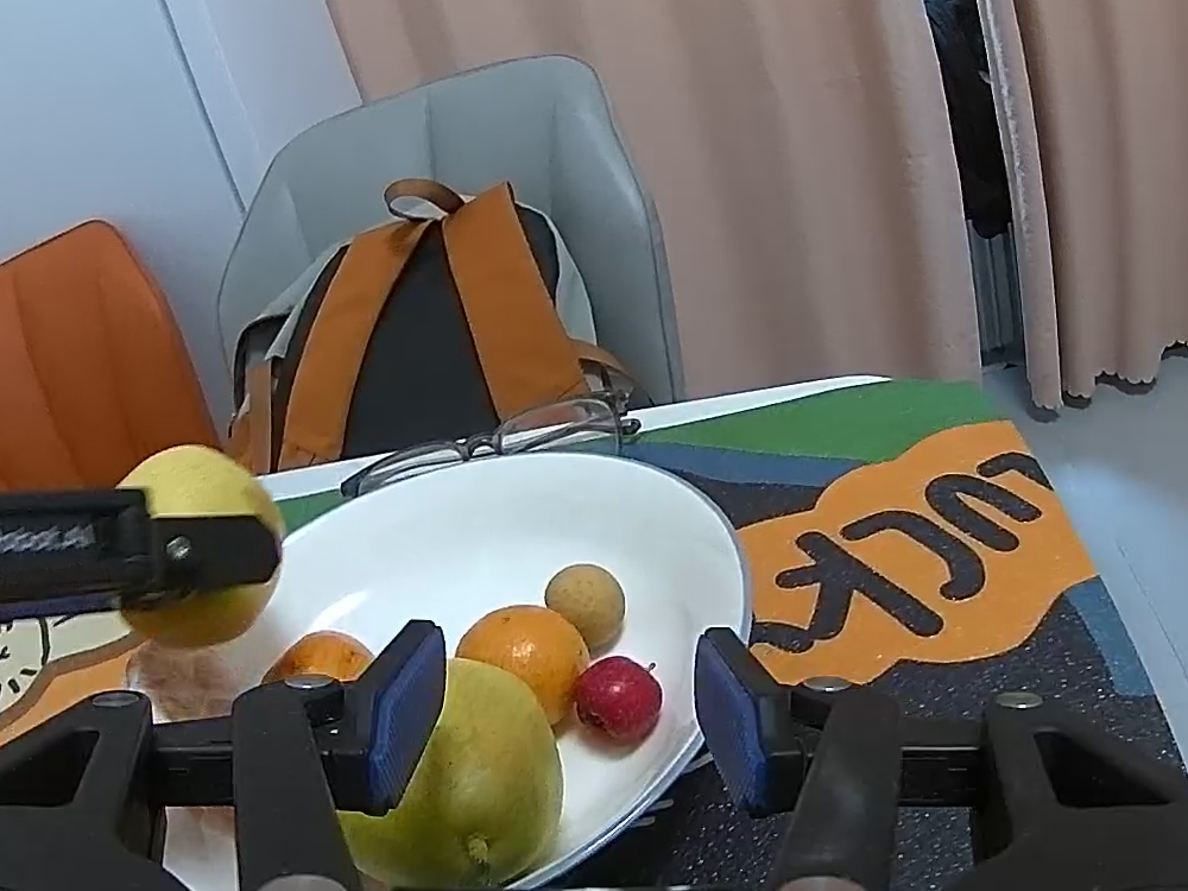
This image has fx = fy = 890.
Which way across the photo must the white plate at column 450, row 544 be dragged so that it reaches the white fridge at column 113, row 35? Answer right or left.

Left.

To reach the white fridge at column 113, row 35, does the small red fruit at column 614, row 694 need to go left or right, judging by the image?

Left.

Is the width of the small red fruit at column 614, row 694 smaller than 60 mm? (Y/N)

Y.

